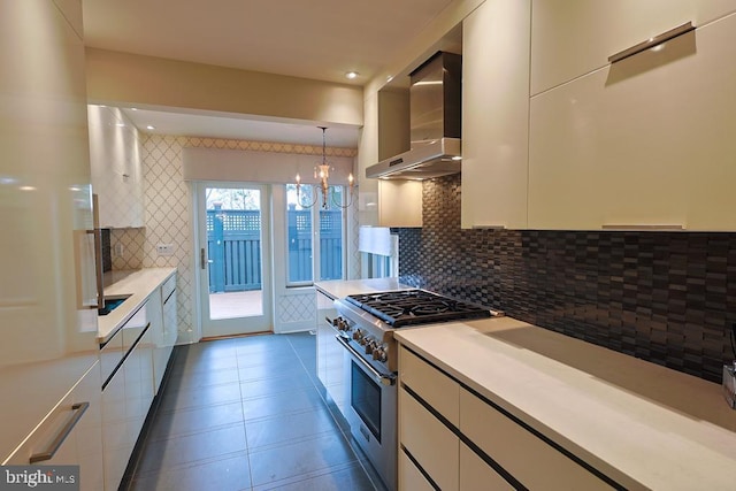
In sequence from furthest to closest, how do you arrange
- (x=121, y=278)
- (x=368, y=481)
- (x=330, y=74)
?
1. (x=121, y=278)
2. (x=330, y=74)
3. (x=368, y=481)

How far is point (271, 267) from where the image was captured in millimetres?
4688

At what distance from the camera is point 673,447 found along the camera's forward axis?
0.78m

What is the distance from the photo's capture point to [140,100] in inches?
86.9

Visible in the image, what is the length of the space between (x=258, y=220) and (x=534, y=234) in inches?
148

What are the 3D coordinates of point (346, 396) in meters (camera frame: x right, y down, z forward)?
(-0.14, 1.02, 2.33)

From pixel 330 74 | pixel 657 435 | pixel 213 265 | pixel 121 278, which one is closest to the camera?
pixel 657 435

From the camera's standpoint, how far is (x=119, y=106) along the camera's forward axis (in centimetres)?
224

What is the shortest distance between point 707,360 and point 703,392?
0.45 feet

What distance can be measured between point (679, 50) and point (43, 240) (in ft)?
5.95

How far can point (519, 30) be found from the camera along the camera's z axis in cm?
133

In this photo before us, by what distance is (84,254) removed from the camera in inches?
51.8

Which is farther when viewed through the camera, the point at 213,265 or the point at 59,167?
the point at 213,265

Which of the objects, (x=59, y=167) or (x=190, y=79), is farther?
(x=190, y=79)

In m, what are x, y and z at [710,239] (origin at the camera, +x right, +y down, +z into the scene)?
(1.08, -0.02, 1.09)

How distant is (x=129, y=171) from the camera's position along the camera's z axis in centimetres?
324

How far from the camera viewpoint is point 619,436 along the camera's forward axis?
82 cm

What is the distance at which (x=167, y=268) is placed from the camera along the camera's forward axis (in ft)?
13.1

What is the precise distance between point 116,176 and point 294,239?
7.37ft

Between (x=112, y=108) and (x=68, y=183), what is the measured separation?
208 centimetres

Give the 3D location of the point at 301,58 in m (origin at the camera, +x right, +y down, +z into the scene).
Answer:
(-0.43, -1.23, 2.25)

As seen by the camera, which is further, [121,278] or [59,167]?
[121,278]

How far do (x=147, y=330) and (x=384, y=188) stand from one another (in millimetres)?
2046
